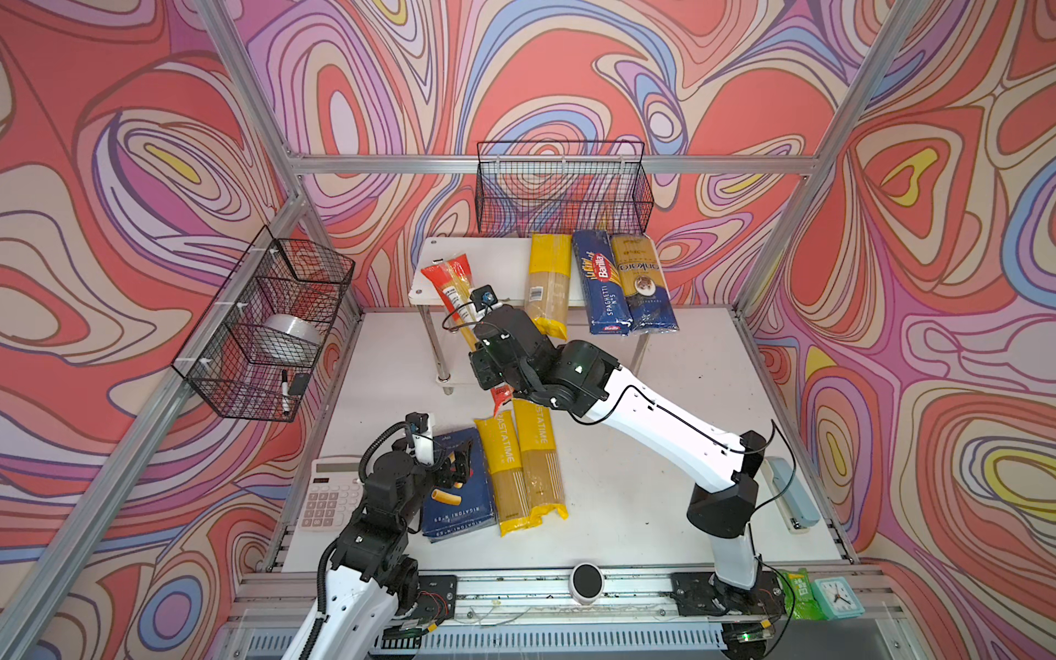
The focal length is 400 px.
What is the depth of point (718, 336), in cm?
118.3
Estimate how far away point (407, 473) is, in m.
0.59
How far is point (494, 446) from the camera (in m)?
0.93
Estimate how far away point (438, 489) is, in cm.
81.4
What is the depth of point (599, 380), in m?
0.47
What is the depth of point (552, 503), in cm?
83.2
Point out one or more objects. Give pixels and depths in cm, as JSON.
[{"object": "blue Barilla spaghetti box", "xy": [609, 313], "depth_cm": 69.1}, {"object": "blue clear spaghetti bag", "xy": [651, 311], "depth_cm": 70.6}, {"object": "round black white sensor", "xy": [587, 579], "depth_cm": 72.4}]
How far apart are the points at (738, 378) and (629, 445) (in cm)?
73.8
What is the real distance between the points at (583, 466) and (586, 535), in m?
0.15
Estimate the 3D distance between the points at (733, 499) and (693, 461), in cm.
5.5
